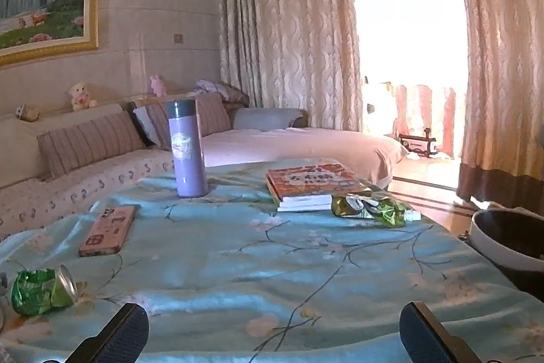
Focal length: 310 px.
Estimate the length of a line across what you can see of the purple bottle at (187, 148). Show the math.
True size ~ 5.9 cm
Edge pixels: (171, 151), (201, 146)
Size in the image = sqrt((201 - 171)**2 + (151 - 146)**2) = 30 px
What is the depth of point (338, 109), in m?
2.23
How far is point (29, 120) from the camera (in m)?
1.47
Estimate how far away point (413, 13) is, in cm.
241.5
